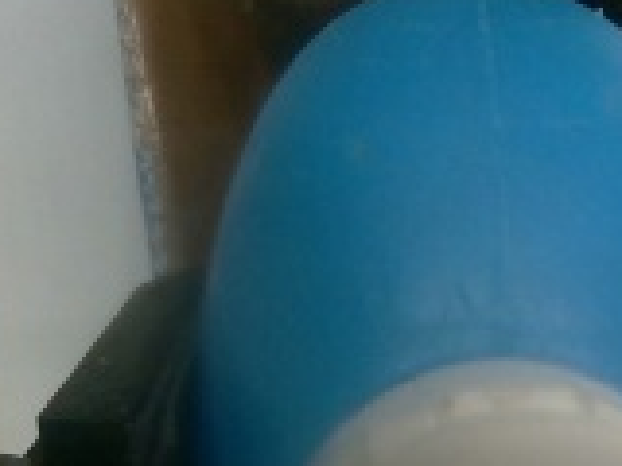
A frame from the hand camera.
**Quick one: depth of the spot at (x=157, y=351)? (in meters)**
It's roughly 0.09 m from the lens.

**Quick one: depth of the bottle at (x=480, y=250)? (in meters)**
It's roughly 0.08 m from the lens.

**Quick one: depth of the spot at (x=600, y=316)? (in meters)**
It's roughly 0.07 m from the lens.

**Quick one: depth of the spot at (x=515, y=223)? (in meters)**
It's roughly 0.08 m from the lens.

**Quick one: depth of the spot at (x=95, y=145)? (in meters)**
It's roughly 0.32 m from the lens.

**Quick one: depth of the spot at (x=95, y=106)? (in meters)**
It's roughly 0.32 m from the lens.

